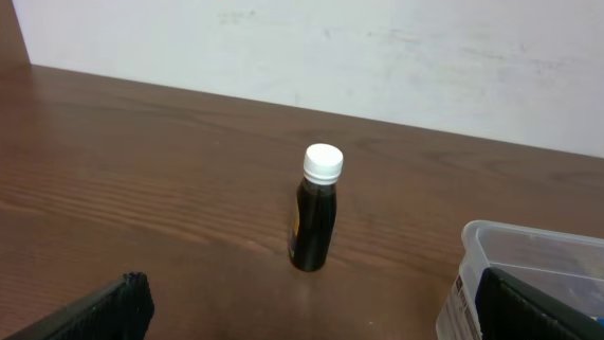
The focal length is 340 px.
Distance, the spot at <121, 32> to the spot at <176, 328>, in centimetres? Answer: 53.4 cm.
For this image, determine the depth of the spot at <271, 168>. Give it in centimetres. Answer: 44.4 cm.
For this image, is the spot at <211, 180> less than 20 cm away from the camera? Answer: Nope.
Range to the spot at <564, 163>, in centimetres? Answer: 56.8 cm.
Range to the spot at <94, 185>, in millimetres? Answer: 373 mm.
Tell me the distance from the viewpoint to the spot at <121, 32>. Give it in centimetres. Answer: 58.7 cm.
